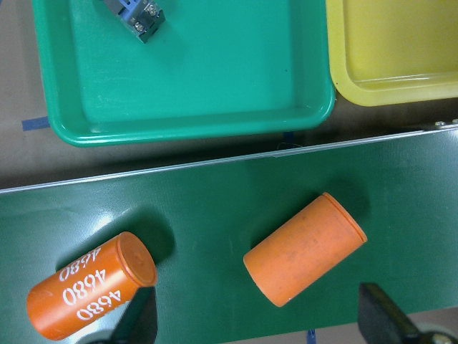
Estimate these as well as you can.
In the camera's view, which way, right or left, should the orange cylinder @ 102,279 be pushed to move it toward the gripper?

right

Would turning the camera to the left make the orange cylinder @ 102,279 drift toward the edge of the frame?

no

